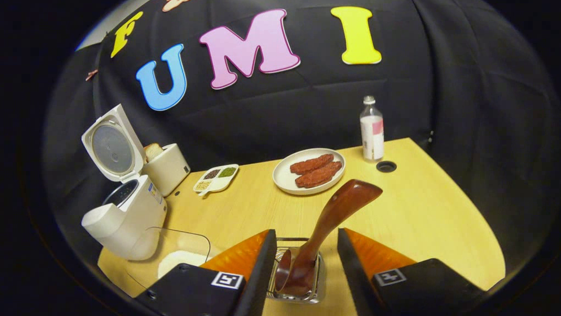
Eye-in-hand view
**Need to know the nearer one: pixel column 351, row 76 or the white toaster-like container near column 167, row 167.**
Pixel column 351, row 76.

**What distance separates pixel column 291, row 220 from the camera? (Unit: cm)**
33.8cm.

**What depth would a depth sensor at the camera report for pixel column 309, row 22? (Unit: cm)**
43.8cm.

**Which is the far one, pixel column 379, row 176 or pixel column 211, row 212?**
Pixel column 211, row 212.

